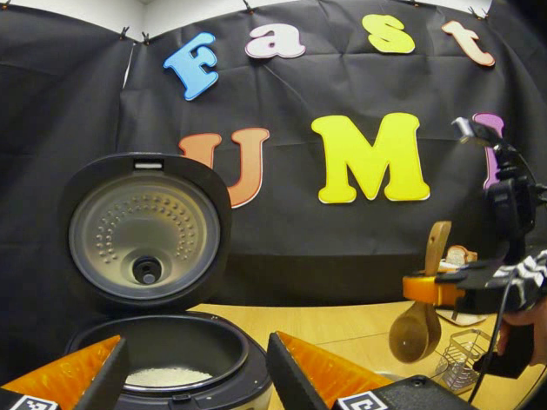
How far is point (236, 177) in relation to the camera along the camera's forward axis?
2.759ft

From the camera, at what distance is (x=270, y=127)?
2.744 feet

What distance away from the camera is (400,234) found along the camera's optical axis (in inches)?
28.36

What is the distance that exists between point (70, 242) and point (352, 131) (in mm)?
754

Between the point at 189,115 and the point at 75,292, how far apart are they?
82.9 centimetres

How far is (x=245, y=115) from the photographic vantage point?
865 mm

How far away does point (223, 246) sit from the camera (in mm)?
356

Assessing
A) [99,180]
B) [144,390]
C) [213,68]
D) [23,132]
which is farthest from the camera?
[213,68]

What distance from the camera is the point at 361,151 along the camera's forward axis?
2.475ft

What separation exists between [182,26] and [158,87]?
42.2 cm

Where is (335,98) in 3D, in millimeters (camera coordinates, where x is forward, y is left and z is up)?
(784, -208, 368)

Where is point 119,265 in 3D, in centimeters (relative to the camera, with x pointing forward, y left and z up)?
(29.9, 19.1, -8.7)

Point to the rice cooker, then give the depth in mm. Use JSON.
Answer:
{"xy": [169, 377], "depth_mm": 317}

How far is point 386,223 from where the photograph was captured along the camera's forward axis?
28.77 inches

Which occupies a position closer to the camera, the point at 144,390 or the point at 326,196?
the point at 144,390

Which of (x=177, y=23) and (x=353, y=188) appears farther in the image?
(x=177, y=23)

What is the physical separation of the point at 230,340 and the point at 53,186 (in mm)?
840

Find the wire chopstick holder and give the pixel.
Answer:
(460, 357)

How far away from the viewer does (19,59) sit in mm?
521
